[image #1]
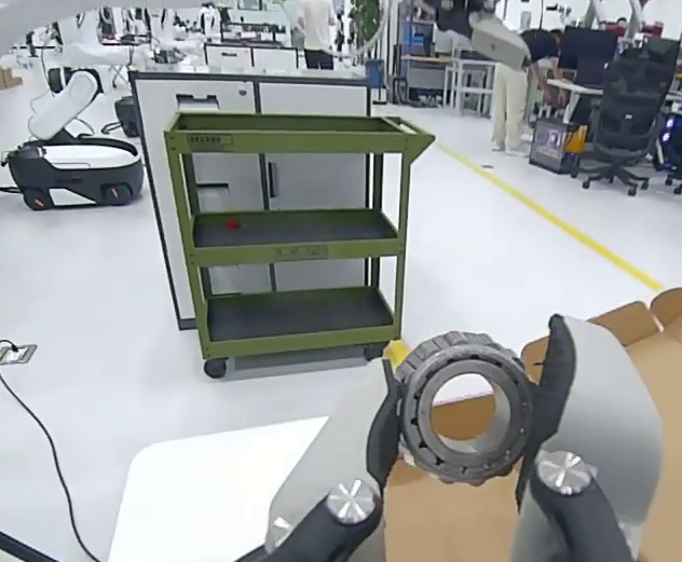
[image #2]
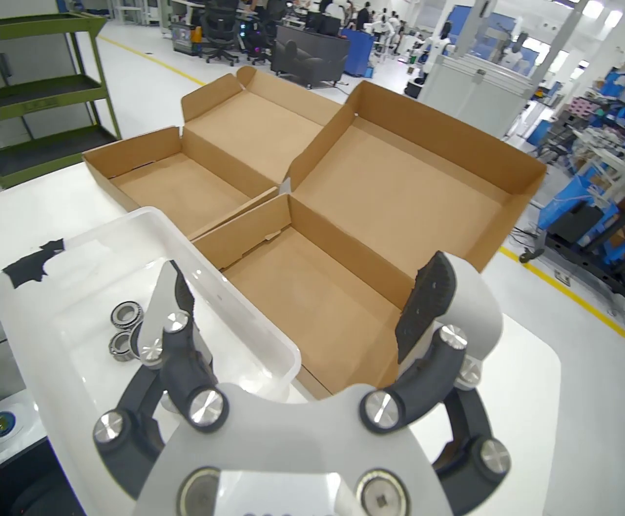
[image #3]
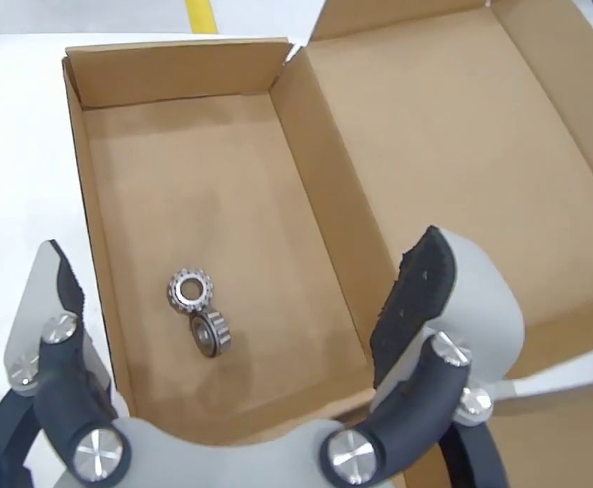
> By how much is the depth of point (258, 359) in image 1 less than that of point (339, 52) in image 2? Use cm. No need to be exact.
105 cm.
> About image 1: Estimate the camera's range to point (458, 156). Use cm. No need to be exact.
~424 cm.
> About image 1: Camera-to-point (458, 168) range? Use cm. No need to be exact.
~396 cm.
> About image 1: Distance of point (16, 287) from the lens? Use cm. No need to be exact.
~232 cm.
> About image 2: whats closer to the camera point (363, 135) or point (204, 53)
Point (363, 135).
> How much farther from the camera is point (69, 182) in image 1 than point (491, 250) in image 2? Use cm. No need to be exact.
280 cm.
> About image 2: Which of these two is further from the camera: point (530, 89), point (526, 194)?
Point (530, 89).
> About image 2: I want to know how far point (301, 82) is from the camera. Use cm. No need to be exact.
~301 cm.
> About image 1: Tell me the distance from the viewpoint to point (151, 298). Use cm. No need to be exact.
~222 cm.
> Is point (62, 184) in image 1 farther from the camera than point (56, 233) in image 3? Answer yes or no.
Yes.
